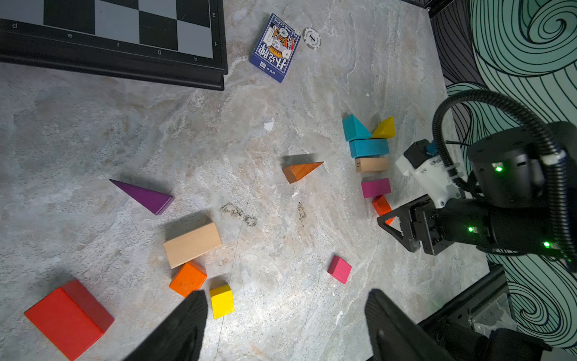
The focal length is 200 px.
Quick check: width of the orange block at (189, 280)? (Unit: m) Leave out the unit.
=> 0.029
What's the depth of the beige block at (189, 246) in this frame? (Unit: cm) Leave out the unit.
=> 23.2
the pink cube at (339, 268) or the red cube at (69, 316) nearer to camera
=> red cube
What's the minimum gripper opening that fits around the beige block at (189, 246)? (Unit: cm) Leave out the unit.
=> 2.8
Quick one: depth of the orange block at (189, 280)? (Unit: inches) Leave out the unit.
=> 9.0
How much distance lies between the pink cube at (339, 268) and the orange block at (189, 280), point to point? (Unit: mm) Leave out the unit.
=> 222
